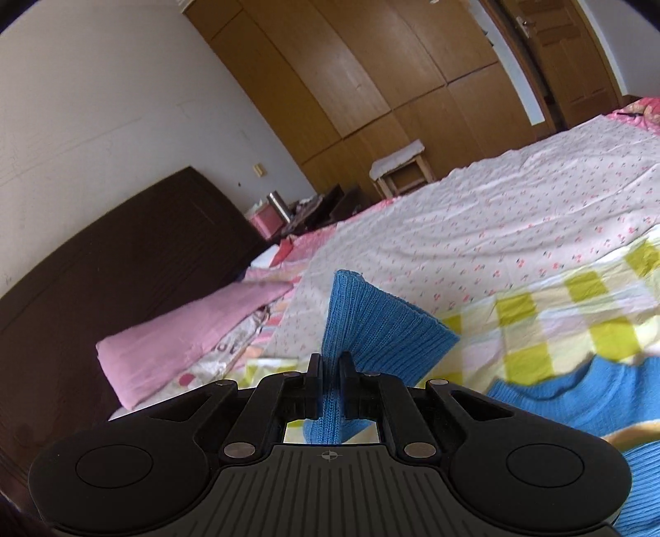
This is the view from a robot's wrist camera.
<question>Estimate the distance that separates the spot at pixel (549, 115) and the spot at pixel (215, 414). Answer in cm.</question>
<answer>Approximately 274.0 cm.</answer>
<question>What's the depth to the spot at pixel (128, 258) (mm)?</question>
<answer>Depth: 947 mm.</answer>
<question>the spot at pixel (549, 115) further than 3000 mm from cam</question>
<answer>no</answer>
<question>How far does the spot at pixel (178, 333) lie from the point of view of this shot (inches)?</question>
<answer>I'd estimate 32.7 in.</answer>
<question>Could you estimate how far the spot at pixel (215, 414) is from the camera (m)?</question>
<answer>0.072 m from the camera.</answer>
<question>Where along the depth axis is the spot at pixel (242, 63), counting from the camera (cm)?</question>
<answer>Roughly 180.3 cm from the viewpoint.</answer>
